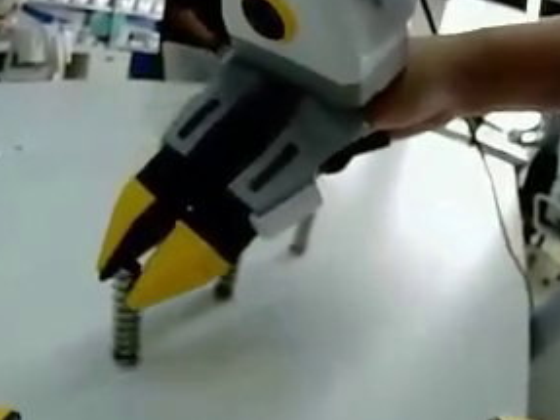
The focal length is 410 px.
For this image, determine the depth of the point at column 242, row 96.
18.8 centimeters.
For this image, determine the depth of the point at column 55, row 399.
15.9 centimeters.
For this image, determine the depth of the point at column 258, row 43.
16.8 centimeters.
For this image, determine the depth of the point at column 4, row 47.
211.7 centimeters.
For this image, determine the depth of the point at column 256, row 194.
16.8 centimeters.
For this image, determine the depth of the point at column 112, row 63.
289.7 centimeters.
